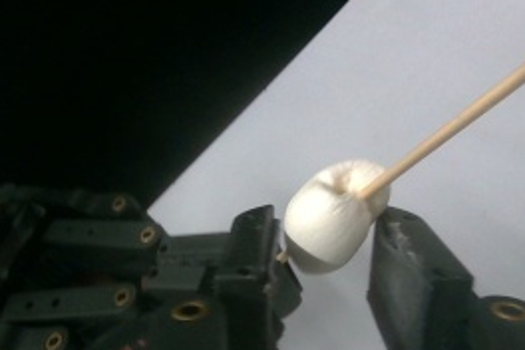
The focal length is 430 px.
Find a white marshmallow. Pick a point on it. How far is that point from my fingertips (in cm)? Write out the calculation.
Where the fingertips would meet: pixel (315, 245), depth ≈ 11.2 cm
White marshmallow: pixel (331, 217), depth ≈ 8.8 cm
Forward = object depth - fingertip depth = 8.8 - 11.2 = -2.4 cm
Right of the fingertips ≈ 0.1 cm
Down from the fingertips ≈ -0.7 cm
Distance = √(forward² + right² + down²) = √((-2.4)² + 0.1² + (-0.7)²) = 2.5 cm
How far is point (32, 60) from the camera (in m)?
0.585
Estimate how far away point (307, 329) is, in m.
0.244
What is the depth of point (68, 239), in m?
0.165
